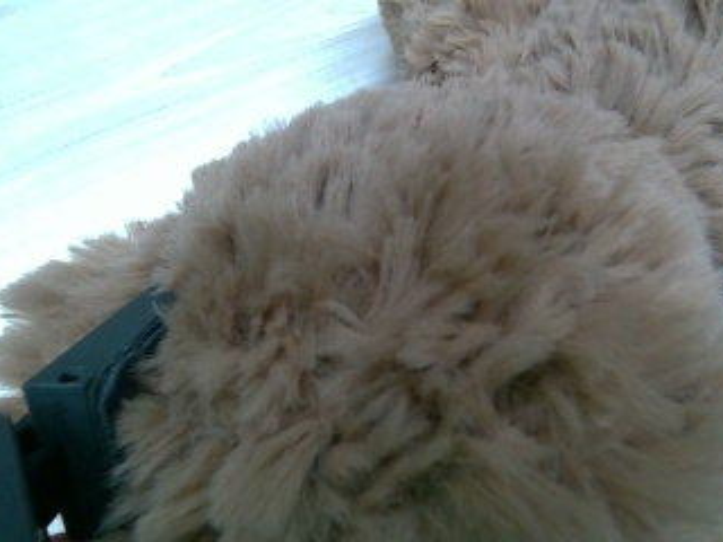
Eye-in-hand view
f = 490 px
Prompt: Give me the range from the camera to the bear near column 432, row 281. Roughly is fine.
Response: Around 6 cm

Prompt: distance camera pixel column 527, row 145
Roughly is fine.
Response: Around 7 cm

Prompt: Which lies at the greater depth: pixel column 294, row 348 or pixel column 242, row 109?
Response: Pixel column 242, row 109

